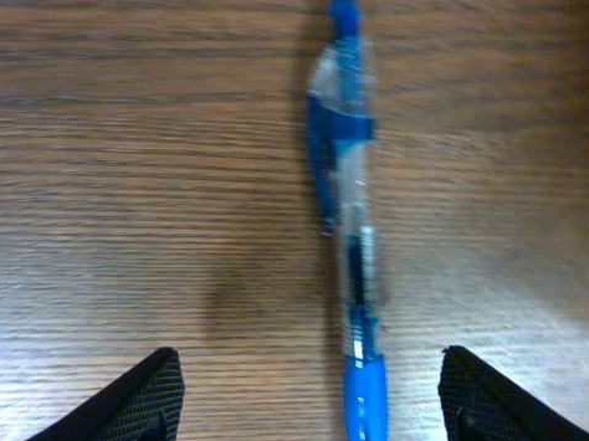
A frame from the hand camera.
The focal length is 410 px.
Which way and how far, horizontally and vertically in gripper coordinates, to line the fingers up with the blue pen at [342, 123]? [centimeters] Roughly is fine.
Go 1 cm right and 5 cm up.
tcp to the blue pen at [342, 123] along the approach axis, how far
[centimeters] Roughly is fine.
Something like 3 cm.
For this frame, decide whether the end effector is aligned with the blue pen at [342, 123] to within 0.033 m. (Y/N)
N
